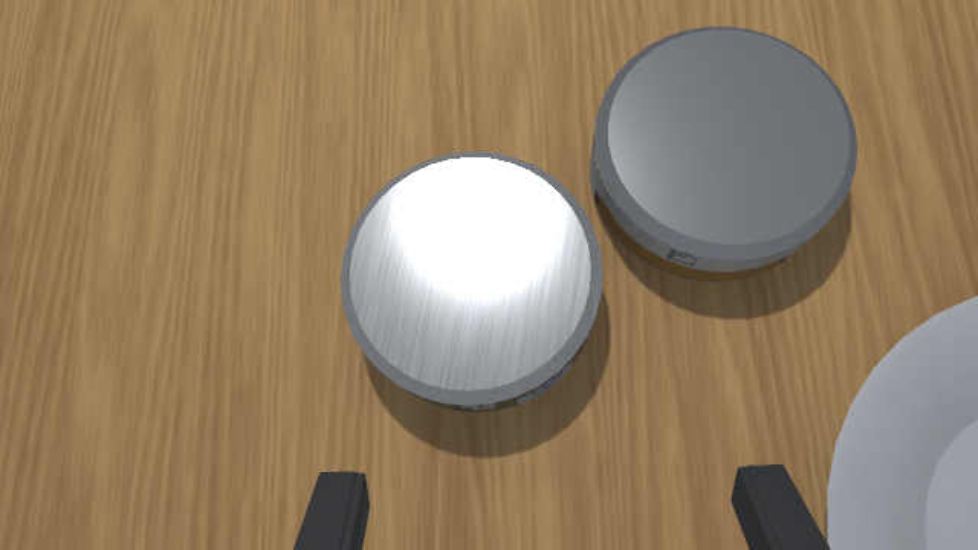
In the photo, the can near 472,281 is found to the left of the gripper.
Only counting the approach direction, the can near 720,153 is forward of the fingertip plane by 0.121 m.
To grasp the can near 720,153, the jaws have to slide right.
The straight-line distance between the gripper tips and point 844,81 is 0.216 m.
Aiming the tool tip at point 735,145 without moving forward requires 0.068 m right and 0.023 m up.
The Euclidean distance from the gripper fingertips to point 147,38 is 0.265 m.
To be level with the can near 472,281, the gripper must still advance 0.095 m.
